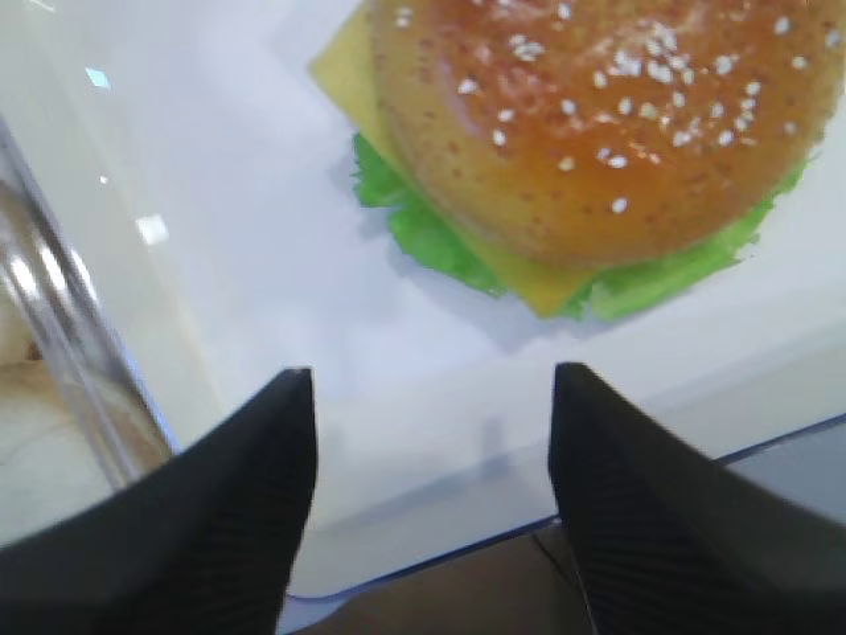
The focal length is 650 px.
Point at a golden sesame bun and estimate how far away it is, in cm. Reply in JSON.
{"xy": [598, 132], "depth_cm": 11.6}
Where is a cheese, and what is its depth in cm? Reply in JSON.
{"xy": [341, 72], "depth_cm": 15.1}
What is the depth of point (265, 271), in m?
0.223
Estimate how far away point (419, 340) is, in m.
0.212
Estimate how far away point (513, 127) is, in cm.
12.0
